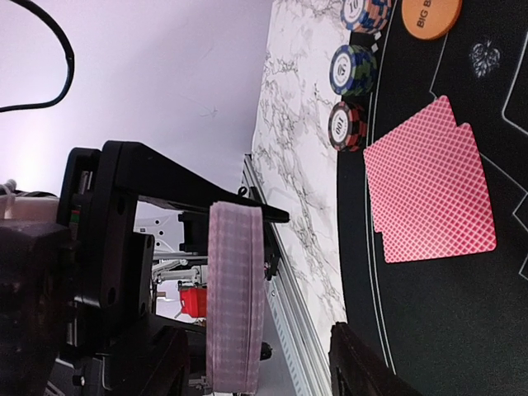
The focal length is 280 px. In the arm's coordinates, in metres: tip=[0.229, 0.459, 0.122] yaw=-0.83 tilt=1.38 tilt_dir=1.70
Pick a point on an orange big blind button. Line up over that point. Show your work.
Orange big blind button: pixel (427, 18)
Where the gripper would land: (453, 299)
Error right in the image: about 0.019 m (measured parallel to the ground, though from here the point appears left of the landing spot)
Error up in the image: about 0.155 m
Image right, in the arm's axes = (cos(yaw), sin(yaw)) = (cos(-0.83), sin(-0.83)) = (0.675, -0.738)
Image up, in the arm's axes = (-sin(yaw), cos(yaw)) = (0.738, 0.675)
Move = error right * image right + error up * image up = 0.019 * (0.675, -0.738) + 0.155 * (0.738, 0.675) = (0.127, 0.091) m
Goal = tip + move = (0.229, 0.459) + (0.127, 0.091) = (0.356, 0.550) m
Distance to move = sqrt(0.127^2 + 0.091^2) = 0.156 m
Lined up to begin with (within 0.02 m)? 0.156 >= 0.02, so no
